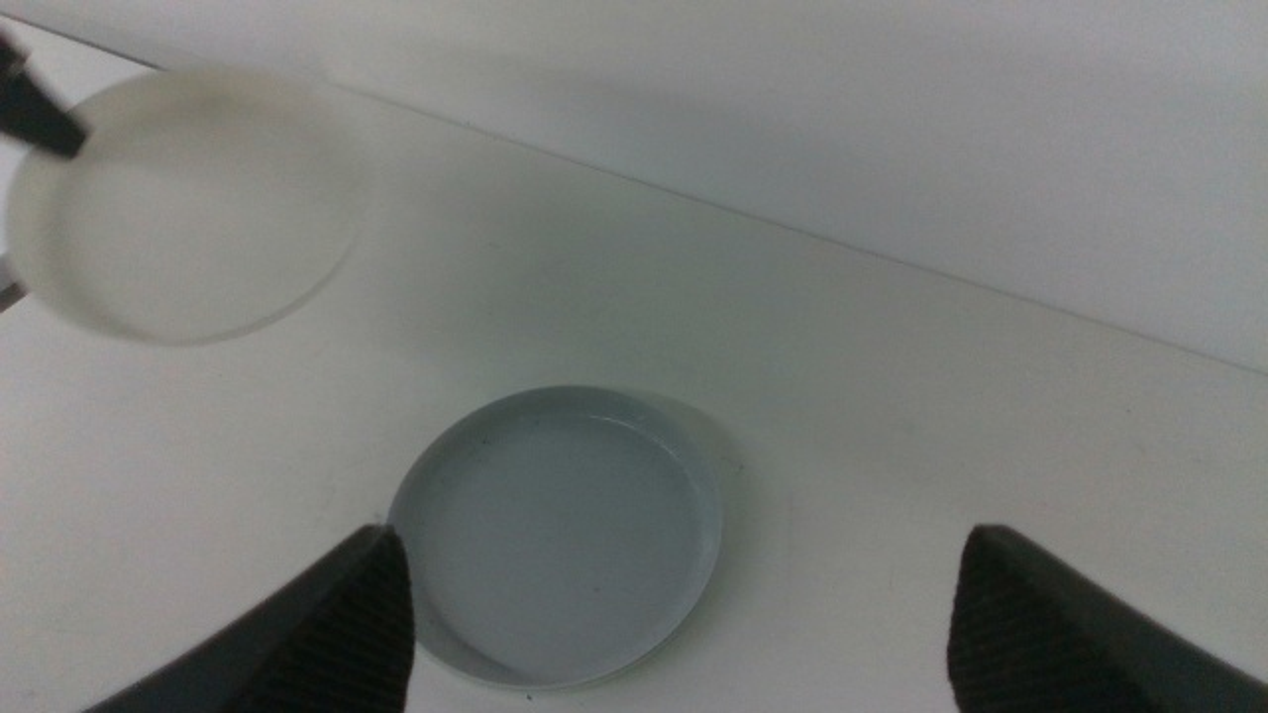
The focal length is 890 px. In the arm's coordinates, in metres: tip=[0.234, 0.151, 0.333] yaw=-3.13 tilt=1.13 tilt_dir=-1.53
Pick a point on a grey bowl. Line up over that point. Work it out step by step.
Grey bowl: pixel (559, 535)
Going straight down, the gripper lands: below the picture
Error right in the picture ≈ -0.072 m
Error up in the picture ≈ 0.223 m
Picture right, in the arm's axes = (cos(yaw), sin(yaw)) = (cos(-3.13), sin(-3.13)) = (-1.000, -0.012)
Picture up, in the arm's axes = (-sin(yaw), cos(yaw)) = (0.012, -1.000)
Move = error right × picture right + error up × picture up = -0.072 × (-1.000, -0.012) + 0.223 × (0.012, -1.000) = (0.075, -0.222) m
New position = tip + move = (0.234, 0.151) + (0.075, -0.222) = (0.309, -0.071) m
Distance to move = √(0.075² + (-0.222)²) = 0.234 m
Lined up to begin with (within 0.02 m)? 0.234 ≥ 0.02, so no
